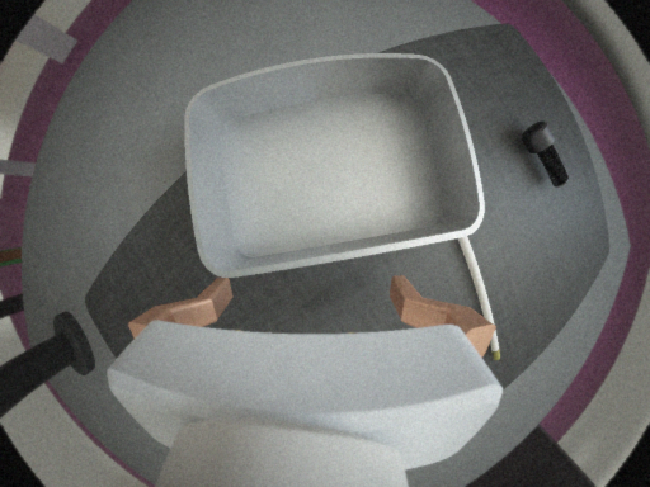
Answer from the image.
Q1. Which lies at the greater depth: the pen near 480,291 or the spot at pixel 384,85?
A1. pen near 480,291

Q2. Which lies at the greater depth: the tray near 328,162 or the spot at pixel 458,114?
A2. tray near 328,162

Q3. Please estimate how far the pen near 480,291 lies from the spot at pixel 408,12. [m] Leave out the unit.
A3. 0.251

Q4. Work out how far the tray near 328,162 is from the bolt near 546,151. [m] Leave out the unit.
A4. 0.184

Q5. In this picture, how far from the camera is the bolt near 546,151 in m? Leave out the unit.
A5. 0.116

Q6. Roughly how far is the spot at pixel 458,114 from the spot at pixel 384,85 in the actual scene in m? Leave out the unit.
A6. 0.054

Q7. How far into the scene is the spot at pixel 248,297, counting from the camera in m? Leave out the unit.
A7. 0.149

